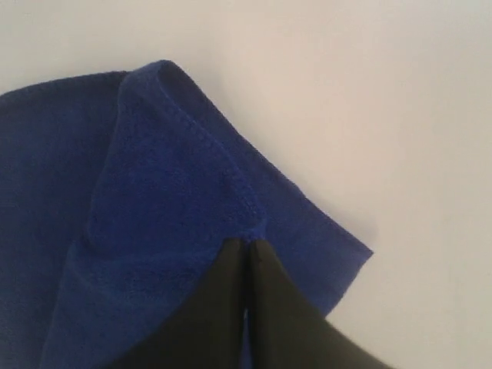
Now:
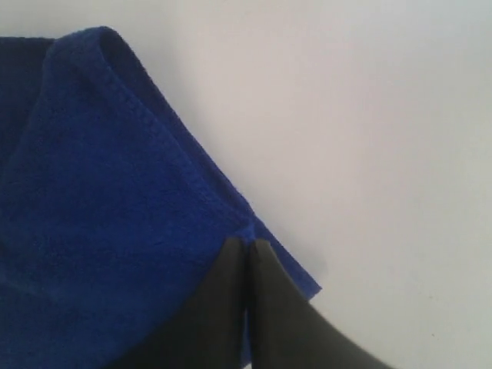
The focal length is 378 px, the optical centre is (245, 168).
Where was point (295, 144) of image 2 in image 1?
[371, 137]
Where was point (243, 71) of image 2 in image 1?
[319, 77]
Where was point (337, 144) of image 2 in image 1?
[410, 135]
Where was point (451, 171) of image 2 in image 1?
out of view
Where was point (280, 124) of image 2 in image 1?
[356, 120]
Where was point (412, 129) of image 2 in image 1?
[479, 116]
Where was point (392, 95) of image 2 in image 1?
[458, 87]
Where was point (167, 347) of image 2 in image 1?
on the gripper
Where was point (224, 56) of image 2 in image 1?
[302, 65]
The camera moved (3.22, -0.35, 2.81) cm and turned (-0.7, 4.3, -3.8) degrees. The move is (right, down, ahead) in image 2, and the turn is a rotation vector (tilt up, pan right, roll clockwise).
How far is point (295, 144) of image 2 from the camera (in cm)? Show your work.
Same point in image 1: (371, 137)
Lens distortion: small
With the camera's turn undone = (371, 137) rotated by (0.7, -4.3, 3.8) degrees = (342, 140)
Shift in x = 342 − 295 = 47 px
Pixels from centre = 342 − 245 = 97 px
Depth = (focal length × move right − pixels from centre × move ahead) / shift = (378 × 3.22 − 97 × 2.81) / 47 = (1217.16 − 272.57) / 47 = 944.59 / 47 = 20.1 cm
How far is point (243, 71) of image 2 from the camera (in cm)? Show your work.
Same point in image 1: (319, 77)
Lens distortion: small
With the camera's turn undone = (319, 77) rotated by (0.7, -4.3, 3.8) degrees = (296, 77)
Shift in x = 296 − 243 = 53 px
Pixels from centre = 296 − 245 = 51 px
Depth = (focal length × move right − pixels from centre × move ahead) / shift = (378 × 3.22 − 51 × 2.81) / 53 = (1217.16 − 143.31) / 53 = 1073.85 / 53 = 20.3 cm
